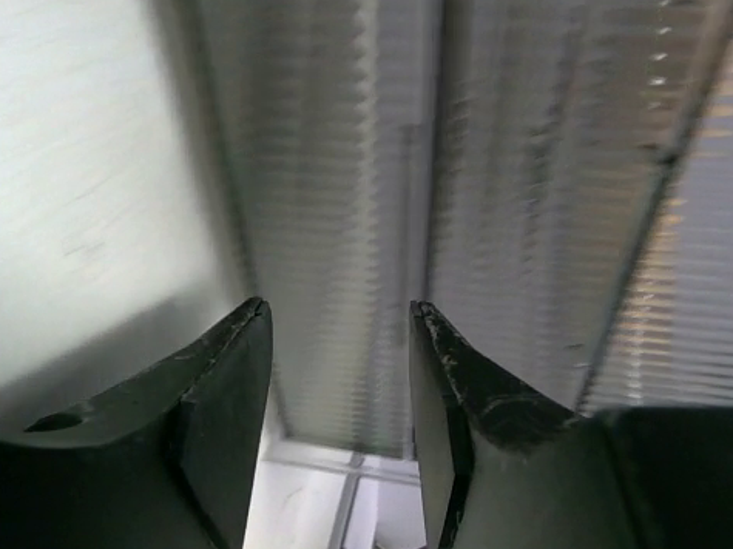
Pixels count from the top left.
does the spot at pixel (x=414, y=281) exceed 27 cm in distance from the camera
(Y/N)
N
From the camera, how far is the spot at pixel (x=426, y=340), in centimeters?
approx. 11.5 cm
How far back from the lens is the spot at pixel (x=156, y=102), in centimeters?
approx. 12.2 cm
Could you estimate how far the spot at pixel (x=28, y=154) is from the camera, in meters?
approx. 0.089 m
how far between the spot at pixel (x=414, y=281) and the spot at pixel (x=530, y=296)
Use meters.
approx. 0.030 m
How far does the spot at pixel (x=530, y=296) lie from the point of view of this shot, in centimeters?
approx. 15.6 cm
